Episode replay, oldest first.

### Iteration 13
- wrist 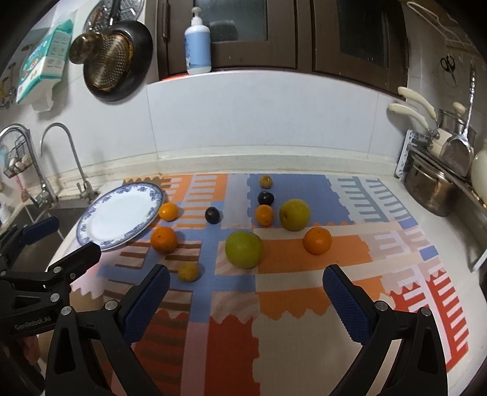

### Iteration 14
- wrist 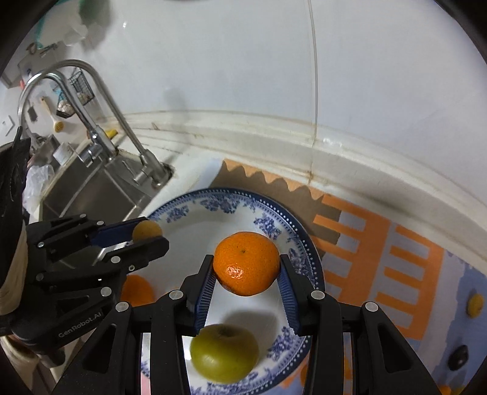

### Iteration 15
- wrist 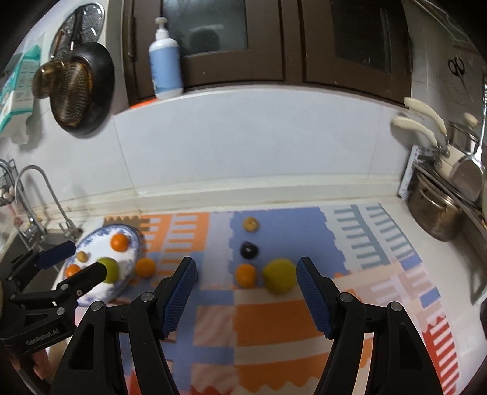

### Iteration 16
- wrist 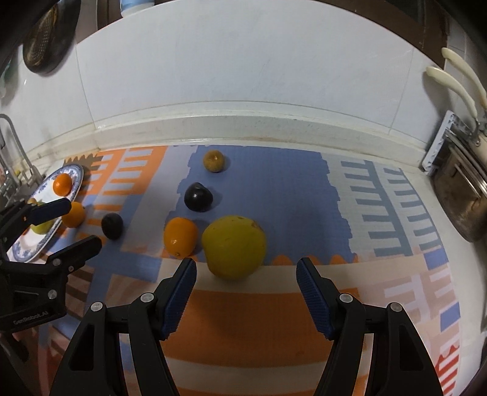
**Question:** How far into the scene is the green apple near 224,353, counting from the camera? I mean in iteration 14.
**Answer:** About 8.9 cm from the camera.

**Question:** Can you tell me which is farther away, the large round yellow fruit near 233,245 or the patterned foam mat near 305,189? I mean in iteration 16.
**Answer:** The patterned foam mat, it's more distant.

